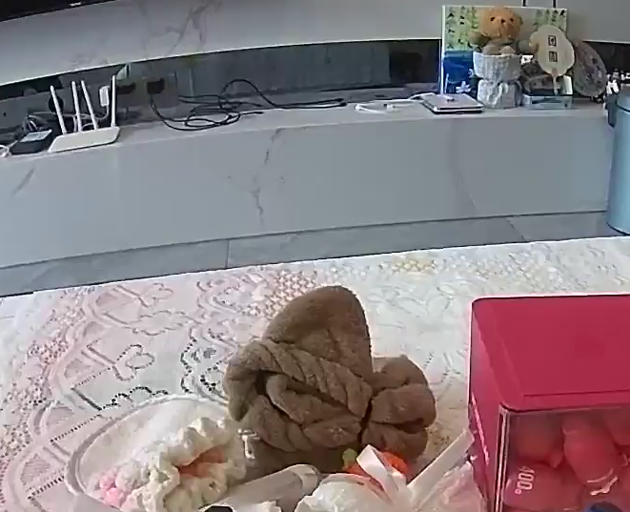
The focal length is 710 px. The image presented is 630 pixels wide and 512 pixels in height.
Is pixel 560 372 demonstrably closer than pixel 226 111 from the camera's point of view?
Yes

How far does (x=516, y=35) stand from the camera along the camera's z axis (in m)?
1.930

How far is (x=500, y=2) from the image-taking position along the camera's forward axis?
1977 mm

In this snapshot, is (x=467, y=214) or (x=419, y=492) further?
(x=467, y=214)

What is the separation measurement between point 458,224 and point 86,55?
1.182 metres

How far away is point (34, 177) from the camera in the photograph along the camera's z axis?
6.000 ft

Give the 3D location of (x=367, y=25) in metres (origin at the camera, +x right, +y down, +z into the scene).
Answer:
(0.137, -0.670, 1.986)

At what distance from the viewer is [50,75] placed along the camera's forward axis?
196.8 cm

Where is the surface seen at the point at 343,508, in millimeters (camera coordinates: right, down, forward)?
(13, 126, 343)

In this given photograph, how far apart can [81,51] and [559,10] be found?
141.2 centimetres

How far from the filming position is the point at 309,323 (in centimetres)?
44.1

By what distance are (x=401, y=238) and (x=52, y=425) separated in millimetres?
1429

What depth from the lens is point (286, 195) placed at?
191.3 cm

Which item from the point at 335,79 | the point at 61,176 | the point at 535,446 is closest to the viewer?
the point at 535,446

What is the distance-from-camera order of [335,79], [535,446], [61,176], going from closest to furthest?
[535,446]
[61,176]
[335,79]

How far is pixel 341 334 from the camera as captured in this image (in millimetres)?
441

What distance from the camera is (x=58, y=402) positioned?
565 millimetres

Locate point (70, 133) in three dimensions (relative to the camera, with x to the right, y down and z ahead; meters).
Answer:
(-0.720, -0.371, 1.987)

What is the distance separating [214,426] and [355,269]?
0.383m

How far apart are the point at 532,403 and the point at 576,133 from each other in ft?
5.669

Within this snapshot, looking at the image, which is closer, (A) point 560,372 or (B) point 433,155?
(A) point 560,372

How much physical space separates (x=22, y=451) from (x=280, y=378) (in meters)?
0.232

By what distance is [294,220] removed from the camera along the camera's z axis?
193.7 cm
